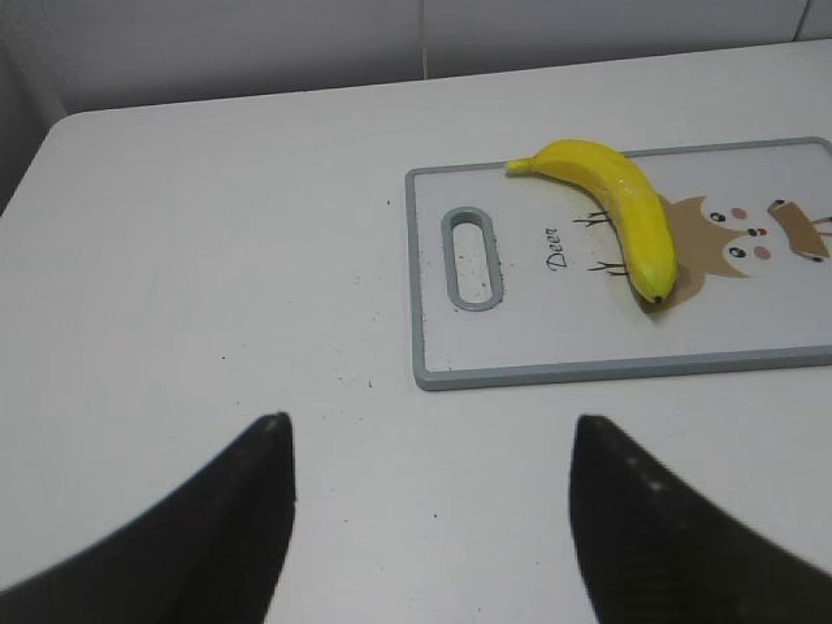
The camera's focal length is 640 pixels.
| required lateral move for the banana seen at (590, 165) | right |
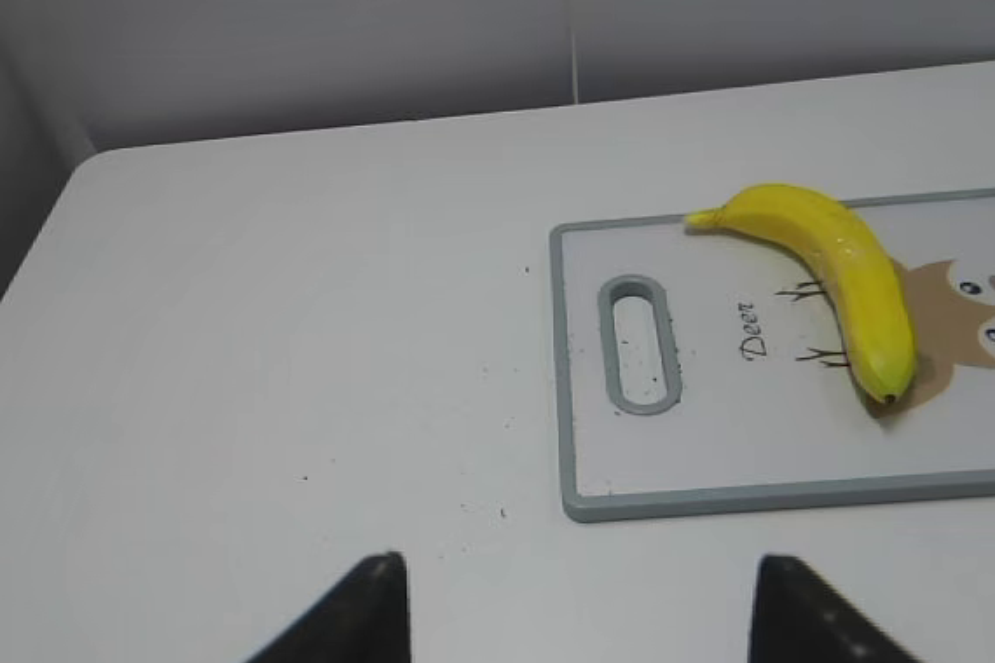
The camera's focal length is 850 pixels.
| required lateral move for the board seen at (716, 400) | right |
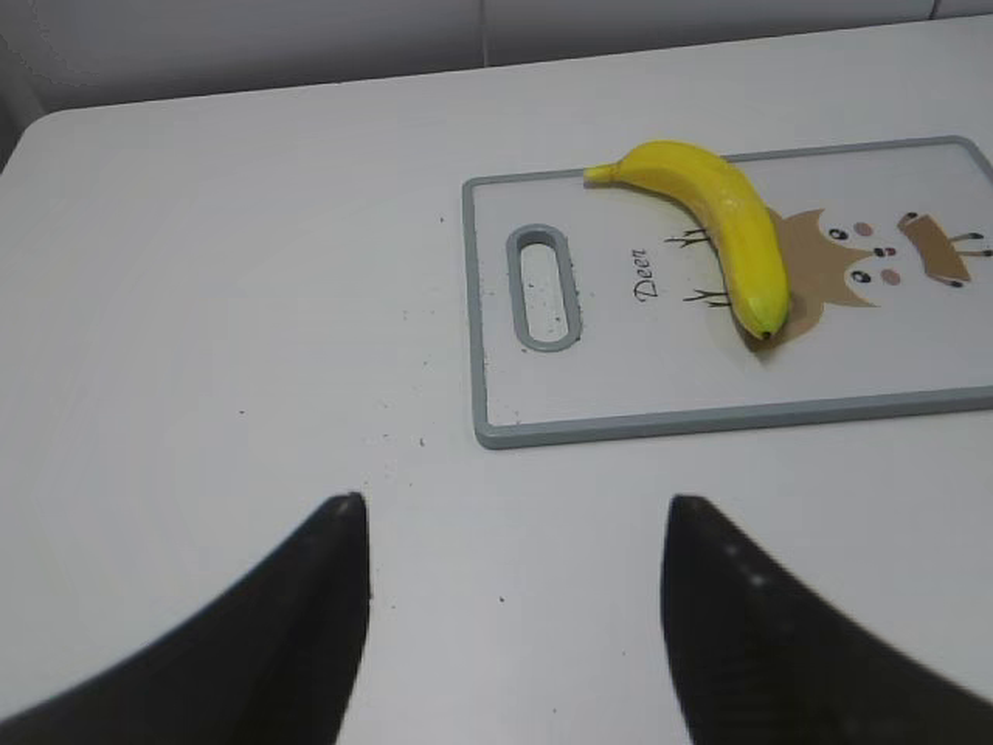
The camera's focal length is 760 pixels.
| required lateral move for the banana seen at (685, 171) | right |
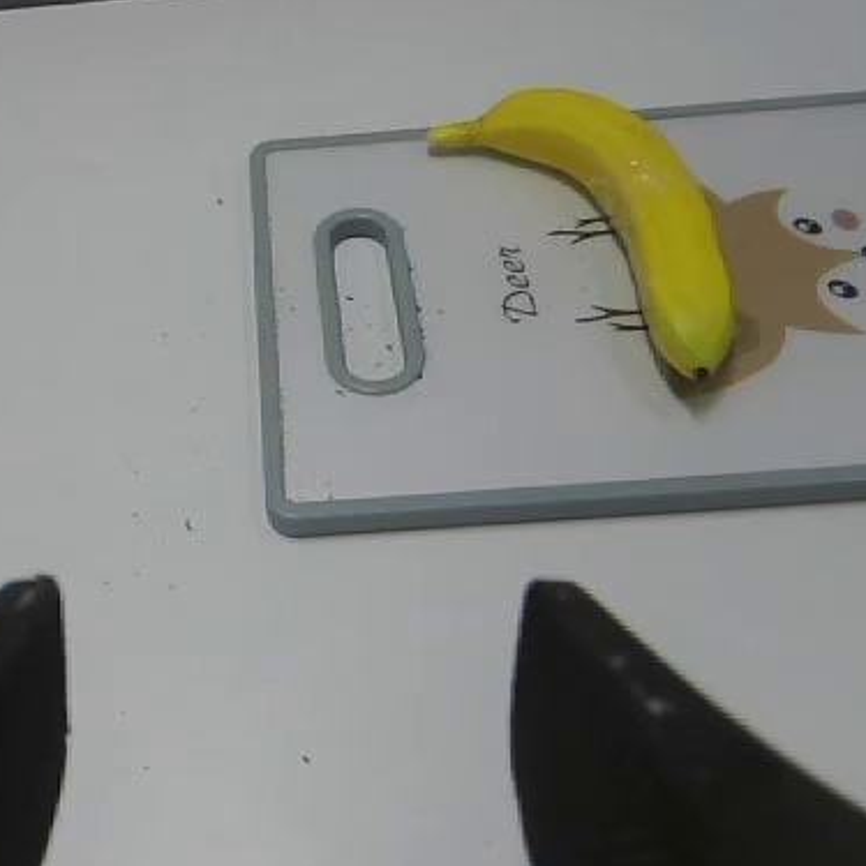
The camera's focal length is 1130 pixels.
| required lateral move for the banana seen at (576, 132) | right |
